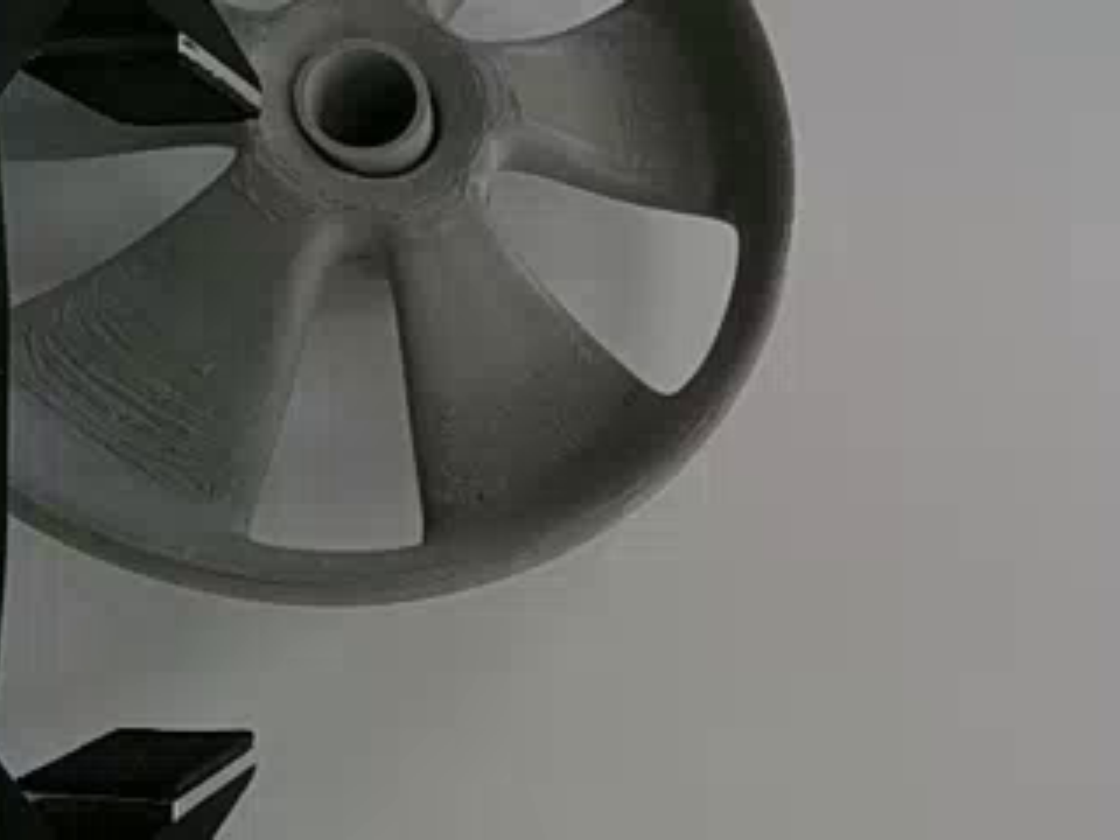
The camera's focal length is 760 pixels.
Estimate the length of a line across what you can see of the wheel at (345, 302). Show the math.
Actual size: about 21.9 cm
Endpoints: (26, 302), (775, 302)
Size in the image = 775 - 26 = 749 px
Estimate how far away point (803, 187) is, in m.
0.361
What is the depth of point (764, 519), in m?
0.334
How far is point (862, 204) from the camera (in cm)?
36.5
